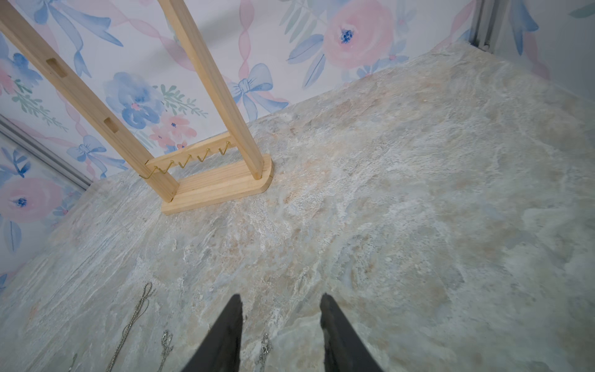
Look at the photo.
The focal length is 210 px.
Estimate depth: the spot at pixel <326, 180>.
[A] 33.2 cm
[B] 19.1 cm

[A]

Depth of the spot at pixel <196, 294> from the viewer?
[A] 19.3 cm
[B] 28.9 cm

[B]

Guess how far the spot at pixel <200, 334> is from the lens.
[A] 25.2 cm
[B] 46.6 cm

[A]

depth from camera for the spot at pixel <83, 284>
[A] 19.8 cm
[B] 39.5 cm

[B]

Looking at this photo, is the spot at pixel <172, 25> or the spot at pixel <290, 125> farther from where the picture was taken?
[A] the spot at pixel <172, 25>
[B] the spot at pixel <290, 125>

[B]

What's the range from the camera to the spot at pixel <516, 157>?
[A] 7.8 cm
[B] 4.4 cm
[C] 24.5 cm
[D] 13.8 cm

[C]

